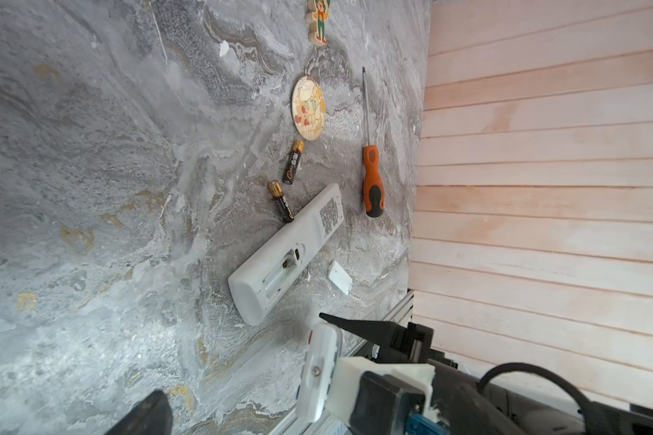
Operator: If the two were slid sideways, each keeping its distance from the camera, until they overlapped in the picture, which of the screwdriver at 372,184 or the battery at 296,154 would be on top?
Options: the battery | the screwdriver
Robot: the battery
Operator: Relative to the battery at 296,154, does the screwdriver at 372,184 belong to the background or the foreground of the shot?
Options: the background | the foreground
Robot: the background
